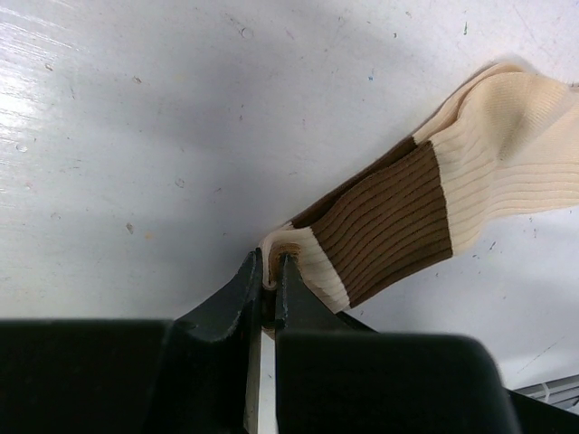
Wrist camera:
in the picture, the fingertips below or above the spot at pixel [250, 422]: above
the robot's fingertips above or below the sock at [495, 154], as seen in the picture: below
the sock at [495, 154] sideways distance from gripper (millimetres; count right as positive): 108
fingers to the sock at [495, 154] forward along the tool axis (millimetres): 56
